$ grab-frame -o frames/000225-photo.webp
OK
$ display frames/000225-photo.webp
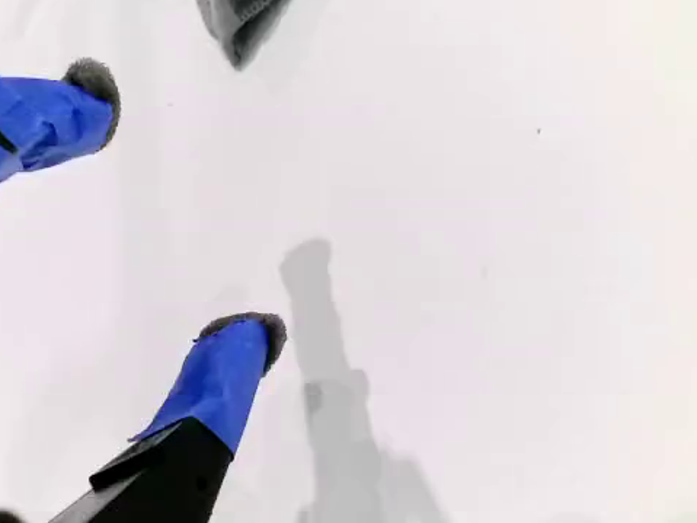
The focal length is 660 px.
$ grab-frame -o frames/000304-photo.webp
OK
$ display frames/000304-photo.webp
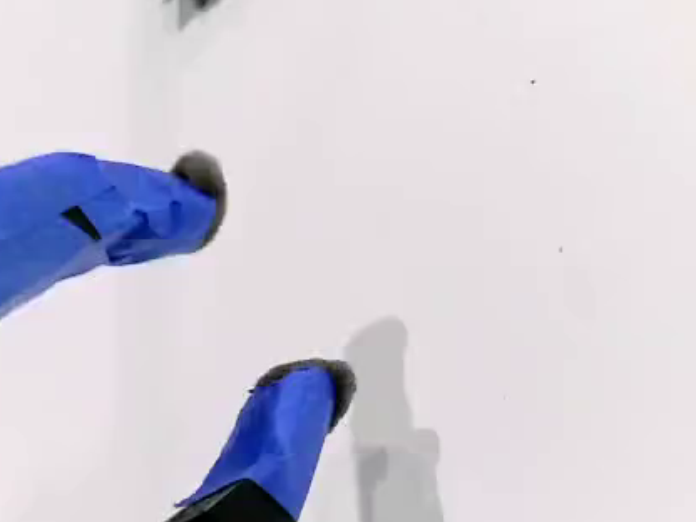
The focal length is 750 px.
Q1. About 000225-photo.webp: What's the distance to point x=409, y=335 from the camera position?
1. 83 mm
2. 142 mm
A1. 2

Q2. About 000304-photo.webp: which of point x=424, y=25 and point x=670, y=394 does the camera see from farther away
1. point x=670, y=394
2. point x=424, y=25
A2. 2

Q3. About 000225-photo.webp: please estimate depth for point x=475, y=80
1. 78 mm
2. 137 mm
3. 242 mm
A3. 2

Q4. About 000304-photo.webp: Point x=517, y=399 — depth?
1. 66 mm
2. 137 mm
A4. 2

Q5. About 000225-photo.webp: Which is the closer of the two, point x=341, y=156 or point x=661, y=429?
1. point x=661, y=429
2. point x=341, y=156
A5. 1

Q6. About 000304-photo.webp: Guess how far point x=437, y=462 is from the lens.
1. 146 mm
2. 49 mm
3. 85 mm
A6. 1

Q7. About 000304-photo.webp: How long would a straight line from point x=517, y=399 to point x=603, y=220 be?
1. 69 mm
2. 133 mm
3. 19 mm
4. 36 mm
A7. 4

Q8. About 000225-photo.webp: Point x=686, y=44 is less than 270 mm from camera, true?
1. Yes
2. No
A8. 1

